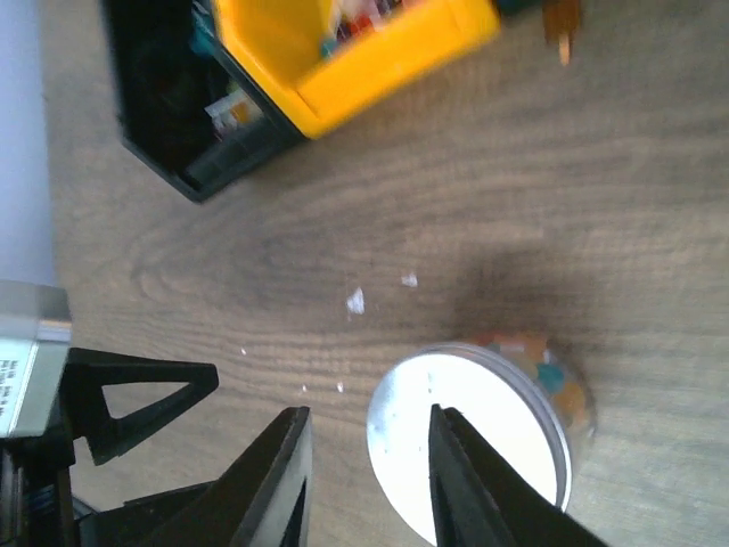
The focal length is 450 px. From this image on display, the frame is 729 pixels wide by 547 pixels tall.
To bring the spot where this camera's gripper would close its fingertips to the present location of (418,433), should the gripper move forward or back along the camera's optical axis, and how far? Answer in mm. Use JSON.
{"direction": "forward", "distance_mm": 88}

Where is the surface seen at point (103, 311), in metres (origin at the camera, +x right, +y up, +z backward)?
(-0.296, -0.044, -0.503)

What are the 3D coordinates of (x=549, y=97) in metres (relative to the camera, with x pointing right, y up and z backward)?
(0.089, 0.083, -0.209)

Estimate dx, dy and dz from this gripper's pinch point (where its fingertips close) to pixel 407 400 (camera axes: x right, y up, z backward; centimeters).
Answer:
(1.7, -1.9, -9.0)

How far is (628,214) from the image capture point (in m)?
0.192

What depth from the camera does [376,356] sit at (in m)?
0.277

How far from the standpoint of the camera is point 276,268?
12.87 inches

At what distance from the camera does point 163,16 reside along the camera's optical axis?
0.337 meters

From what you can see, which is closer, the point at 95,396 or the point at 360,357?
the point at 95,396

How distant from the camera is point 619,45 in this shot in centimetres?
19.1

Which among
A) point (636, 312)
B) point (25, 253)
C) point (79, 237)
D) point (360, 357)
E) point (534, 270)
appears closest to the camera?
point (636, 312)

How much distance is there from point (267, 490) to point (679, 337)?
0.623 feet

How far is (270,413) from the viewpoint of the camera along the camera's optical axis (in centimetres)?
34.0

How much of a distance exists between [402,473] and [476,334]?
0.275 ft

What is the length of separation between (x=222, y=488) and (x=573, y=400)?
170 mm

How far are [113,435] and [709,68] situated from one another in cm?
32.5

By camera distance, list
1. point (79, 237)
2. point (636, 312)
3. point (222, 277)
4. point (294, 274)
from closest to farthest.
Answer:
point (636, 312) < point (294, 274) < point (222, 277) < point (79, 237)

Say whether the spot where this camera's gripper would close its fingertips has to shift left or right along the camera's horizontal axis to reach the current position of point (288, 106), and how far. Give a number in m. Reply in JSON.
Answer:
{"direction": "left", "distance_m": 0.042}

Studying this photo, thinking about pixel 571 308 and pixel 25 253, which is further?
pixel 25 253

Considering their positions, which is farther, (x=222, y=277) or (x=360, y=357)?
(x=222, y=277)

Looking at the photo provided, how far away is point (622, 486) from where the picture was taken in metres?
0.199

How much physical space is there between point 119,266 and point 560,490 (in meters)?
0.469

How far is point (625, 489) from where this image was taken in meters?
0.198

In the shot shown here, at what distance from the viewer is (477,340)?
0.768ft

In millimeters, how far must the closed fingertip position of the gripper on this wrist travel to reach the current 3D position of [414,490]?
109

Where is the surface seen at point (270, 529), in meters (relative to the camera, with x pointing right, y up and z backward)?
(-0.013, -0.036, -0.062)

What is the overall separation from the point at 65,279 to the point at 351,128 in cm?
47.9
